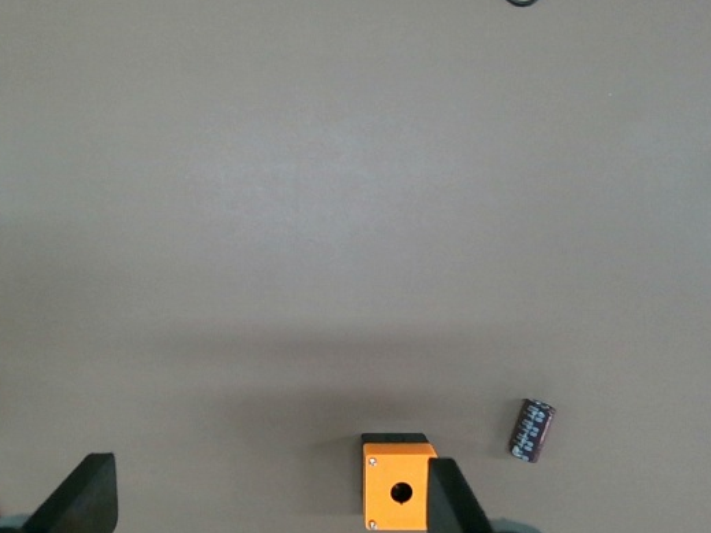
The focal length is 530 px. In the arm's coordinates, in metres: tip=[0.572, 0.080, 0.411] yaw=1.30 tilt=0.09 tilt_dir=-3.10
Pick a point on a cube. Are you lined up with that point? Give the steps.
Cube: pixel (396, 487)
Where the gripper would land: (309, 320)
Error right in the picture ≈ 0.087 m
Error up in the picture ≈ -0.165 m
Picture right, in the arm's axes = (cos(yaw), sin(yaw)) = (cos(1.30), sin(1.30)) = (0.267, 0.964)
Picture up, in the arm's axes = (-sin(yaw), cos(yaw)) = (-0.964, 0.267)
Move = error right × picture right + error up × picture up = 0.087 × (0.267, 0.964) + (-0.165) × (-0.964, 0.267) = (0.182, 0.040) m
Goal = tip + move = (0.572, 0.080) + (0.182, 0.040) = (0.754, 0.120) m
Distance to move = √(0.182² + 0.040²) = 0.186 m
Lined up (within 0.02 m)? 0.186 ≥ 0.02, so no
